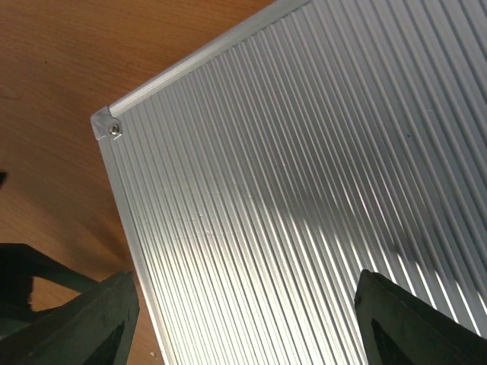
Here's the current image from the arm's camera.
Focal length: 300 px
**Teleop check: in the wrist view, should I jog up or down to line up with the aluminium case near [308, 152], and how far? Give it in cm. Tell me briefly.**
Just 2.9 cm up.

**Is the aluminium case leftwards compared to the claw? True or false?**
False

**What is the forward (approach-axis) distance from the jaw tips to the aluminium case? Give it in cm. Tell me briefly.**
Approximately 4.7 cm.

